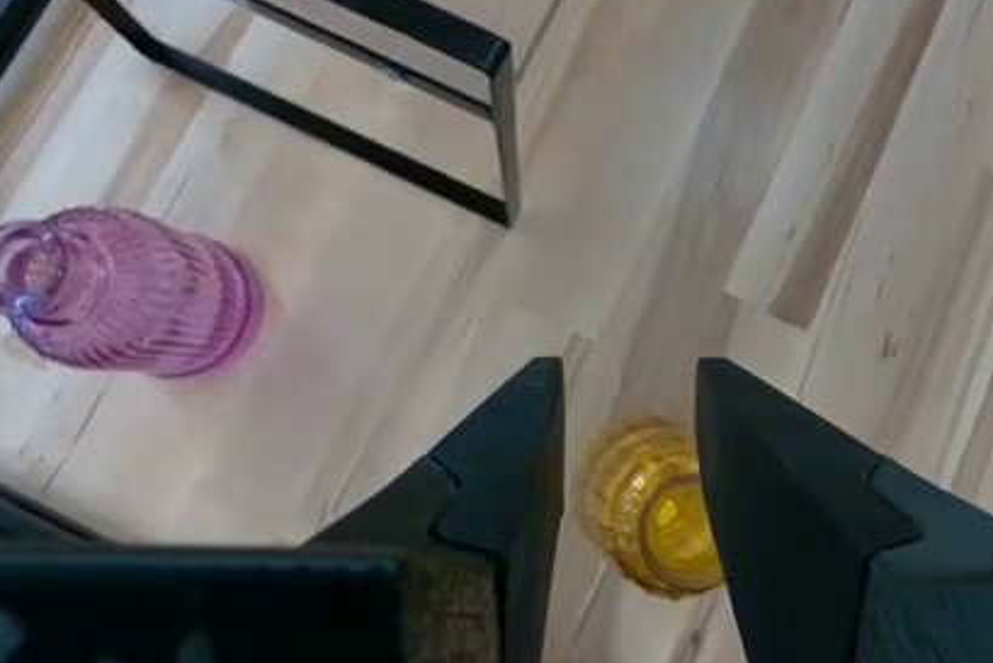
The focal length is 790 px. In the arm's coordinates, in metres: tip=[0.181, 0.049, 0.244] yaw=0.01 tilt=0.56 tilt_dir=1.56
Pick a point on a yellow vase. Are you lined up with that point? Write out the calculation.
Yellow vase: at (647, 518)
Going straight down, the gripper lands at: (586, 418)
Offset right in the picture ≈ 0.017 m
Offset up in the picture ≈ -0.033 m
Picture right, in the arm's axes = (cos(yaw), sin(yaw)) = (cos(0.01), sin(0.01)) = (1.000, 0.010)
Picture up, in the arm's axes = (-sin(yaw), cos(yaw)) = (-0.010, 1.000)
Move = offset right · picture right + offset up · picture up = 0.017 · (1.000, 0.010) + (-0.033) · (-0.010, 1.000) = (0.017, -0.033) m
Target = tip + move = (0.181, 0.049) + (0.017, -0.033) = (0.198, 0.016) m
Distance to move = √(0.017² + (-0.033)²) = 0.037 m
Lined up (within 0.02 m)? 0.037 ≥ 0.02, so no
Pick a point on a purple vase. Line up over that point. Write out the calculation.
Purple vase: at (122, 295)
Going straight down, the gripper lands at: (586, 418)
Offset right in the picture ≈ -0.166 m
Offset up in the picture ≈ 0.042 m
Picture right, in the arm's axes = (cos(yaw), sin(yaw)) = (cos(0.01), sin(0.01)) = (1.000, 0.010)
Picture up, in the arm's axes = (-sin(yaw), cos(yaw)) = (-0.010, 1.000)
Move = offset right · picture right + offset up · picture up = -0.166 · (1.000, 0.010) + 0.042 · (-0.010, 1.000) = (-0.166, 0.040) m
Target = tip + move = (0.181, 0.049) + (-0.166, 0.040) = (0.015, 0.089) m
Distance to move = √((-0.166)² + 0.040²) = 0.171 m
Already lined up (within 0.02 m)? 0.171 ≥ 0.02, so no
